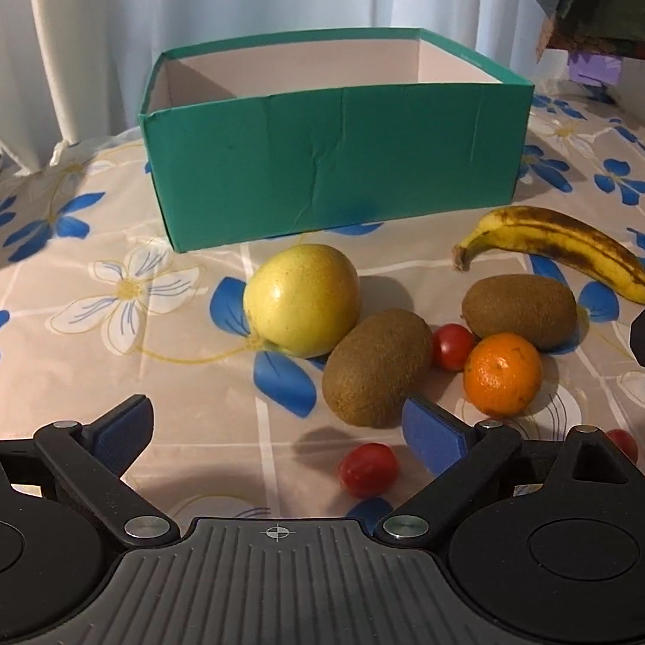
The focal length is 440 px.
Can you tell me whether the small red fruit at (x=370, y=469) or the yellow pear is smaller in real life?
The small red fruit
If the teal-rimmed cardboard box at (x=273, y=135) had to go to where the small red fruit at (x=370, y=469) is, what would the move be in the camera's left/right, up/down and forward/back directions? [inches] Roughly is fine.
Right 2 inches, down 7 inches, back 3 inches
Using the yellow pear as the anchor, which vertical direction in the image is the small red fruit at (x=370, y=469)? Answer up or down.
Down
